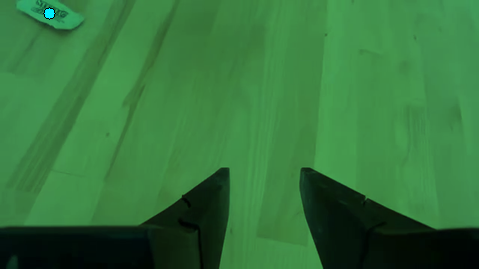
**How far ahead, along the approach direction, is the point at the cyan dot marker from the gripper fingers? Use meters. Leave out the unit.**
0.184

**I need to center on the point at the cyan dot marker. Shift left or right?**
left

